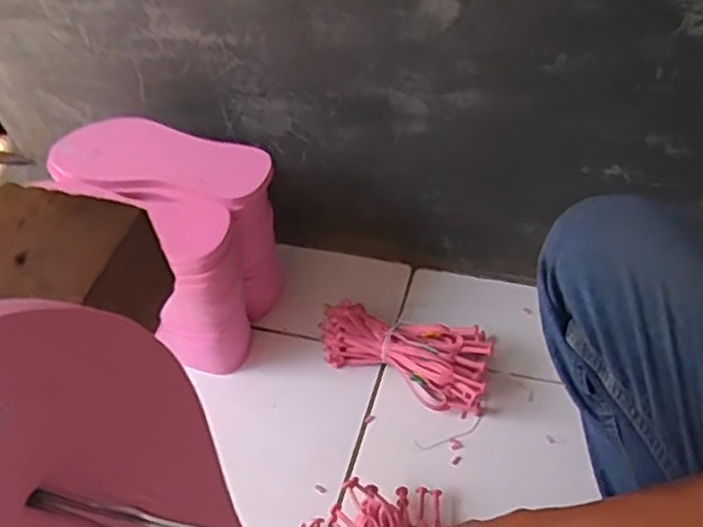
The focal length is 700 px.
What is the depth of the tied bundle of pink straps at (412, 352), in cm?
82.3
